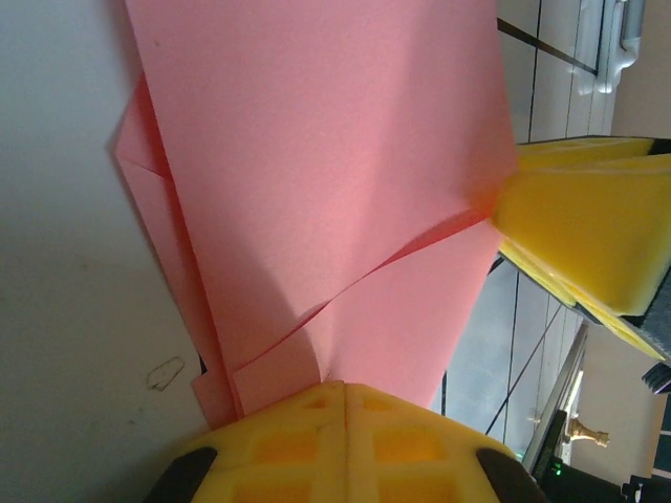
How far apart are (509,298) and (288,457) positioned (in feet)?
0.60

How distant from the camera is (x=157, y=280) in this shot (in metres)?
0.06

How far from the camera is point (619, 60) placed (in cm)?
34.5

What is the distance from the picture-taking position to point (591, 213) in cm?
9.3

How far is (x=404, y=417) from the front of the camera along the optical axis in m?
0.07

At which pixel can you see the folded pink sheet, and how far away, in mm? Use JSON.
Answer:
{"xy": [315, 157], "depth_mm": 81}

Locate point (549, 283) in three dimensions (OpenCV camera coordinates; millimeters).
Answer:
(71, 10, 136)

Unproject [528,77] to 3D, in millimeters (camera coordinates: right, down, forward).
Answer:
(94, -85, 197)

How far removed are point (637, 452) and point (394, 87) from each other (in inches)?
31.48

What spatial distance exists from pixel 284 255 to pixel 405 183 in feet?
0.13

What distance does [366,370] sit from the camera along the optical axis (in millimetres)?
103

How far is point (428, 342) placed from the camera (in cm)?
12.0

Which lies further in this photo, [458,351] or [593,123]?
[593,123]

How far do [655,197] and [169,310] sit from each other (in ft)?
0.32

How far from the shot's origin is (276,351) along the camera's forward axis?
0.08 metres

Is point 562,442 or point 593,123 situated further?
point 562,442

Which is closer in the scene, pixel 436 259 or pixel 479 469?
pixel 479 469

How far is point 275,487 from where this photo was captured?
0.06 metres
